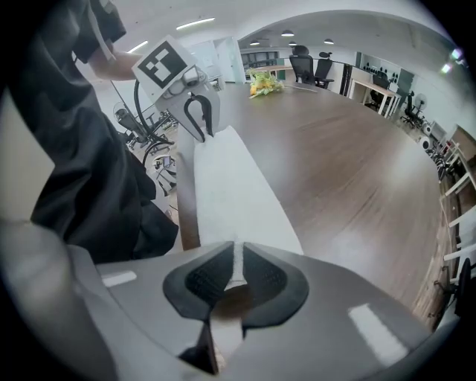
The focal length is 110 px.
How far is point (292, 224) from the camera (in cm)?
12.1
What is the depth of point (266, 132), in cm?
23.3
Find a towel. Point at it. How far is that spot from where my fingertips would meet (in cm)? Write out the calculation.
Where the fingertips would meet: at (233, 240), depth ≈ 10.7 cm
Towel: at (230, 185), depth ≈ 15.8 cm
Forward = object depth - fingertip depth = 15.8 - 10.7 = 5.1 cm
Right of the fingertips ≈ -0.8 cm
Down from the fingertips ≈ -5.5 cm
Straight-line distance = √(forward² + right² + down²) = √(5.1² + (-0.8)² + (-5.5)²) = 7.5 cm
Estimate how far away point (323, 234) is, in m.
0.106
